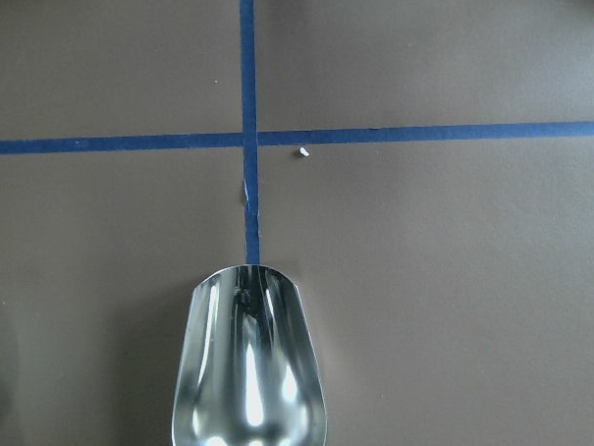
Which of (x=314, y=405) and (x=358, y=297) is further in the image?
(x=358, y=297)

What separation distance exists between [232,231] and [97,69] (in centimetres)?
15.0

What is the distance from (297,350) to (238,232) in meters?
0.091

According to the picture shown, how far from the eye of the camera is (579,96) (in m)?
0.320

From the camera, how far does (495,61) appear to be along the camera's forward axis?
320mm

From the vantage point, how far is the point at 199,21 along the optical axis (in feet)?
1.056

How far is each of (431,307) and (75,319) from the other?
255 mm

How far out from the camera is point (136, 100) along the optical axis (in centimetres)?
32.3

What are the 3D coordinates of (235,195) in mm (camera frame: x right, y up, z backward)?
(-44, 19, -323)

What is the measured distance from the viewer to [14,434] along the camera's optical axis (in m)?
0.327

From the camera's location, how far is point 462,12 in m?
0.320

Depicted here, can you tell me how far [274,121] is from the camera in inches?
12.69

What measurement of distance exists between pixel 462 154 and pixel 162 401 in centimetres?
27.7

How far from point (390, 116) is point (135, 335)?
24.0 centimetres

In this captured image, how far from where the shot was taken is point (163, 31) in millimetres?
322

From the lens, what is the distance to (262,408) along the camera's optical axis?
298 mm

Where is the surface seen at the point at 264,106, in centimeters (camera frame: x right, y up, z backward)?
(-2.3, 8.3, -32.2)

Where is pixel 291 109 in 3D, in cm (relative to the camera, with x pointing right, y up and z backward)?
(-0.4, 8.0, -32.2)

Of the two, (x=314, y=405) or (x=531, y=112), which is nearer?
(x=314, y=405)

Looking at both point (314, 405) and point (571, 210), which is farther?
point (571, 210)

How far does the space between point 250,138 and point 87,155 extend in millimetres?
117
